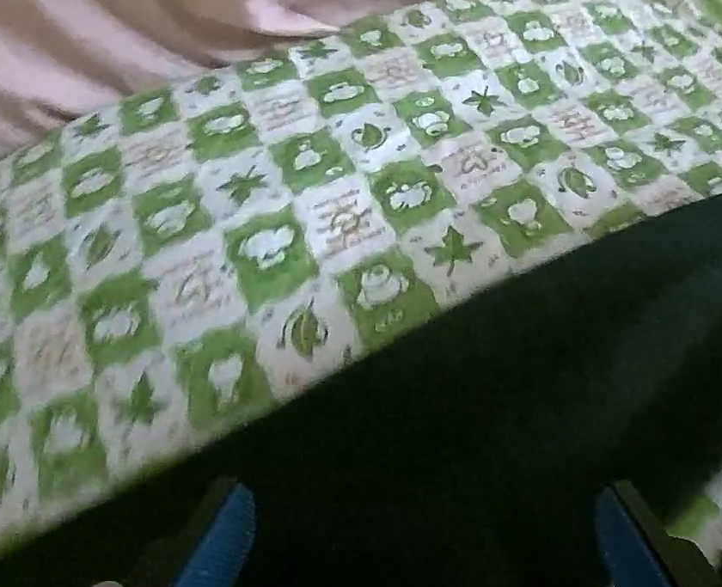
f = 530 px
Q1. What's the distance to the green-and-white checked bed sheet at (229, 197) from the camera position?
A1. 271 millimeters.

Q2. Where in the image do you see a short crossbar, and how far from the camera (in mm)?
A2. Not in this picture.

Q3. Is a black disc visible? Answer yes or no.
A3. No.

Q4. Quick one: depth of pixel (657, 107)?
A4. 309 millimeters.

